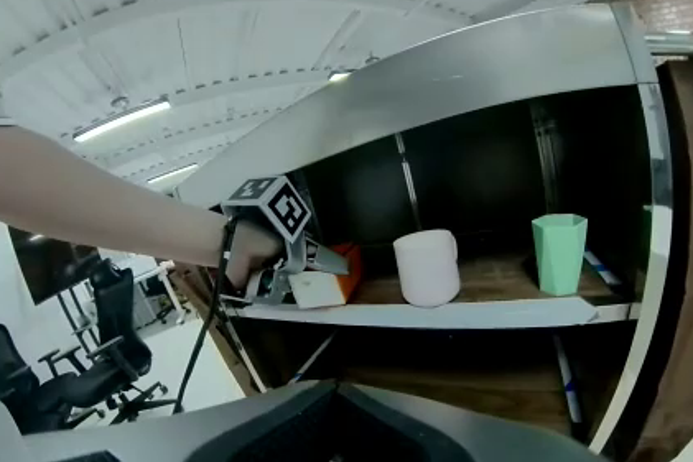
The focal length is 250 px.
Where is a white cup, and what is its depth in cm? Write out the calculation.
Position in the image: (425, 267)
Opposite edges: (399, 272), (457, 265)
Size in pixels = sqrt((457 - 399)^2 + (272 - 265)^2) = 58 px
True size: about 7.9 cm
Depth = focal length * true size / size in pixels = 250 * 7.9 / 58 = 34.1 cm
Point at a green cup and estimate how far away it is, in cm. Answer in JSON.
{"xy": [560, 252], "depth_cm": 24.1}
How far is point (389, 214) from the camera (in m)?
0.732
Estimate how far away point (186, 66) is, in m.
2.073
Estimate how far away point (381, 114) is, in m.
0.231
